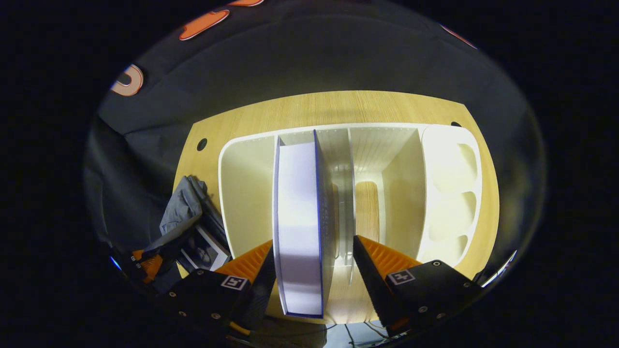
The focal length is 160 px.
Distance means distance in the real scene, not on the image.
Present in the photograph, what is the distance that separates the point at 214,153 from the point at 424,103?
65.6 centimetres

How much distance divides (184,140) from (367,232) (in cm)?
71.7

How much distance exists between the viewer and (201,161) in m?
0.413

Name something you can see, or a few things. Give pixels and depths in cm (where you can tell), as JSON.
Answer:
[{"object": "bookshelf", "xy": [449, 184]}, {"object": "upright blue-edged book", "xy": [300, 217], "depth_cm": 11.6}, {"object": "schoolbag", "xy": [185, 208], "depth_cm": 32.2}]

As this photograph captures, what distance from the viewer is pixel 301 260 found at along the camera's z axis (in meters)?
0.107

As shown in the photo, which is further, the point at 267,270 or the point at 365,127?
the point at 365,127

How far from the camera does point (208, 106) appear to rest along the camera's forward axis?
0.383m

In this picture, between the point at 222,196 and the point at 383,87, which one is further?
the point at 383,87

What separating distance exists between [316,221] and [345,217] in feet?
0.566

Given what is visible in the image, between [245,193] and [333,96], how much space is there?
35.5 cm

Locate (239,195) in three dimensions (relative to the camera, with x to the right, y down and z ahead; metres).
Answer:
(-0.103, 0.028, 0.205)

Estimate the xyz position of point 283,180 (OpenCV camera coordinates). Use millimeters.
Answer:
(-22, 3, 125)

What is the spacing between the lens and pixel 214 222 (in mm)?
321

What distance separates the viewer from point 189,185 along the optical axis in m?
0.352

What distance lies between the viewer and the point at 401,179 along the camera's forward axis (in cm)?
19.3

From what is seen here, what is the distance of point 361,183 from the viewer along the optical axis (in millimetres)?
279

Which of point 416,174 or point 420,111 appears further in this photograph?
point 420,111

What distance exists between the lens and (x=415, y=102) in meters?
0.317
